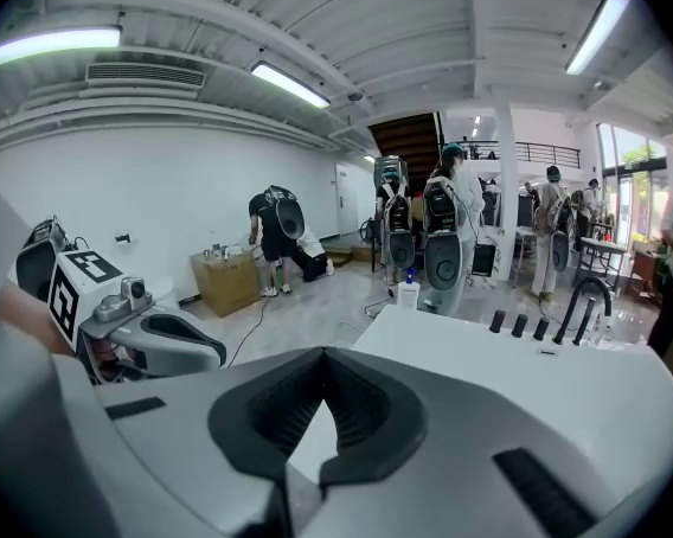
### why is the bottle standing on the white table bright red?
It isn't red, that bottle is mostly white with a blue label.

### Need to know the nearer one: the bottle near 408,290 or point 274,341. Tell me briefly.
The bottle near 408,290, I think.

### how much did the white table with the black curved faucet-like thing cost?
can't tell from a photo

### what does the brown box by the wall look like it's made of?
cardboard, by the look of it

